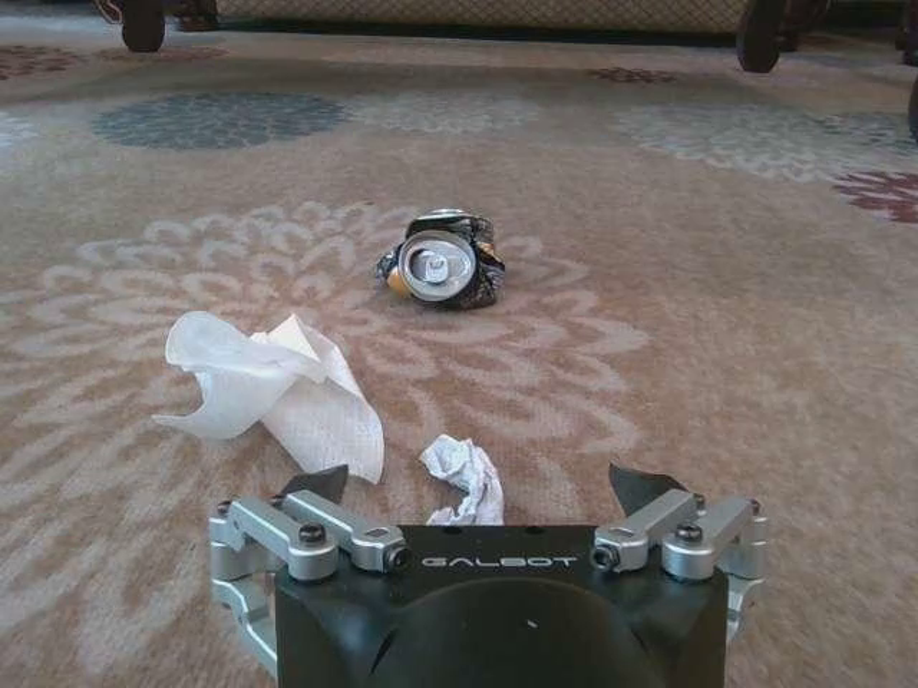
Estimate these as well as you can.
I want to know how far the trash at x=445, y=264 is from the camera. Roughly 0.382 meters.
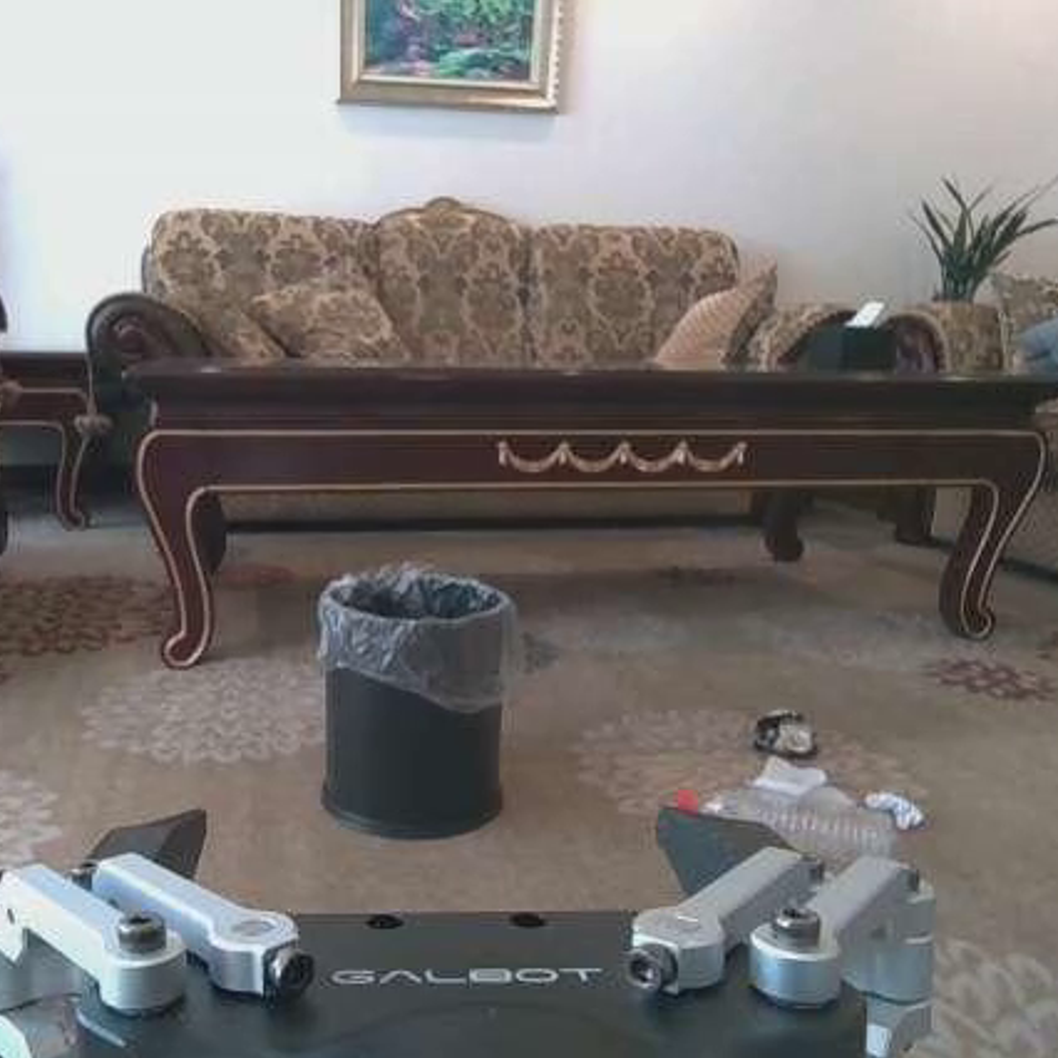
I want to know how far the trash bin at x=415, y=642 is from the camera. Roughly 1.059 meters.
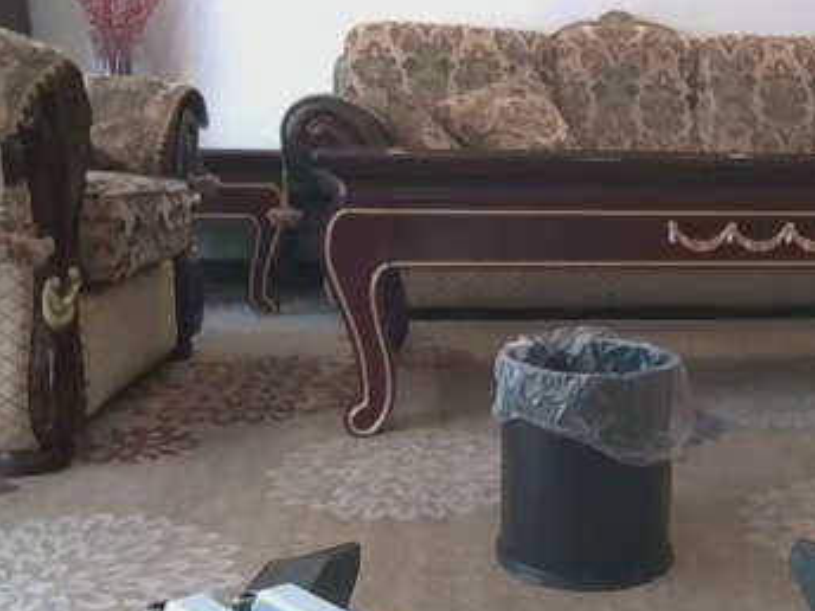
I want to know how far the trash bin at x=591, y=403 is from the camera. Roughly 1.044 meters.
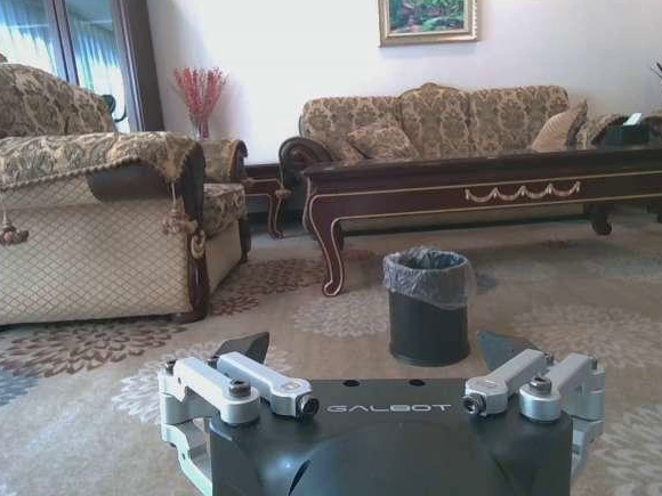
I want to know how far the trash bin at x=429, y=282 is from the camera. Roughly 1.123 meters.
